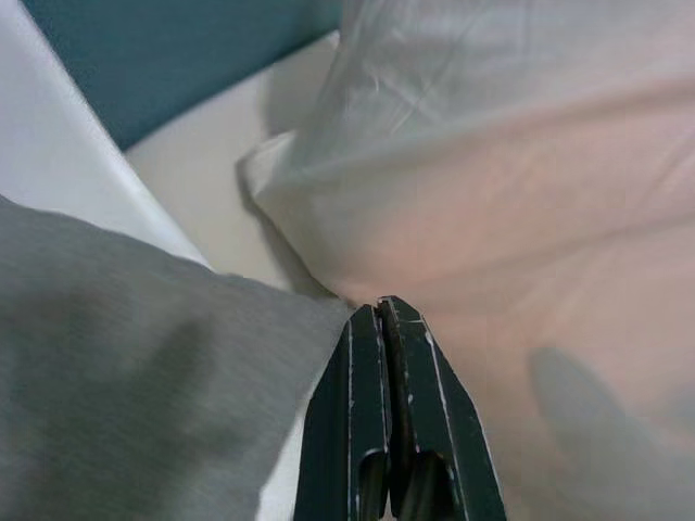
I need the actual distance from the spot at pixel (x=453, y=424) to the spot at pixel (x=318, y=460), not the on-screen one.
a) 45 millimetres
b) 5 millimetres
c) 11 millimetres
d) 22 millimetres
d)
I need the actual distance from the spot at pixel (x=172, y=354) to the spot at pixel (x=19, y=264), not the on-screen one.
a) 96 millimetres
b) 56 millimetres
a)
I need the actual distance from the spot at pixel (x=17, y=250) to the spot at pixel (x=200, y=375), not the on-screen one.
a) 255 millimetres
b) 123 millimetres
b)
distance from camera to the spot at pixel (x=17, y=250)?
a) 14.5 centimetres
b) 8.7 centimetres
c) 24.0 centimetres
c)
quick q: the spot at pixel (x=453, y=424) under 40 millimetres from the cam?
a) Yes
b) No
b)
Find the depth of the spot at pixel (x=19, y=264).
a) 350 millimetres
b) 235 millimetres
b)
